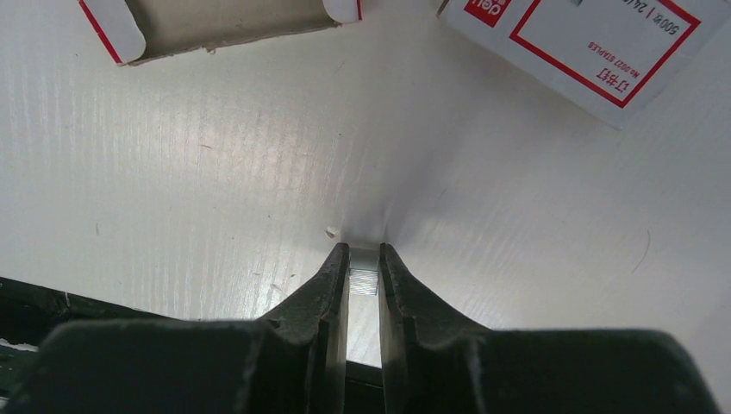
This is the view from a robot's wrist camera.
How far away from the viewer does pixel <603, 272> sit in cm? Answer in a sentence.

Along the camera's viewing axis, pixel <603, 272> is 15.6 cm out.

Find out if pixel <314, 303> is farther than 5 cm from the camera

yes

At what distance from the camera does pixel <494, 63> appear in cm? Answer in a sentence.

Relative to the camera, pixel <494, 63> sits at a depth of 11.7 cm.

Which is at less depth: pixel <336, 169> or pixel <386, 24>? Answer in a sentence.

Comparing pixel <336, 169> and pixel <386, 24>, the smaller distance from the camera belongs to pixel <386, 24>.

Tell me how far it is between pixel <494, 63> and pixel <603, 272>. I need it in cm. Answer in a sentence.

Pixel <494, 63> and pixel <603, 272> are 10.2 cm apart.

